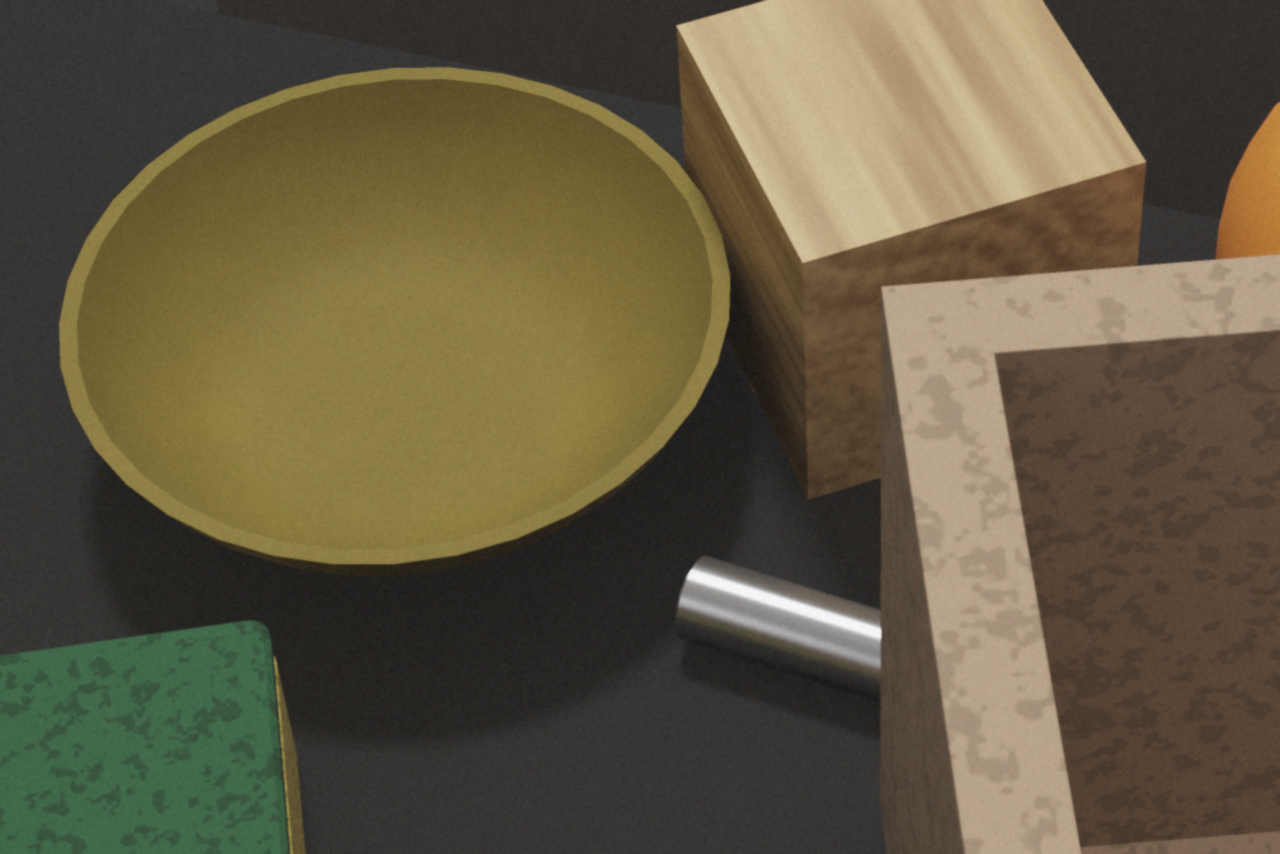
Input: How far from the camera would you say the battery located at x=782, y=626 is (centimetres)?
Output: 54 centimeters
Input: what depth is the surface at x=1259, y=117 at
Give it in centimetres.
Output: 96 centimeters
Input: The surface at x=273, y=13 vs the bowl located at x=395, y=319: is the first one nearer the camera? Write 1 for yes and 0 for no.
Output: 0
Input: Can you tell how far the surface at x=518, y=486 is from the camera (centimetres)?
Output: 58 centimeters
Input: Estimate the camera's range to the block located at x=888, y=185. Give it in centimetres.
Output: 54 centimeters
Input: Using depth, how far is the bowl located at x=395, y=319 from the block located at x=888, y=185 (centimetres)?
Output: 11 centimeters
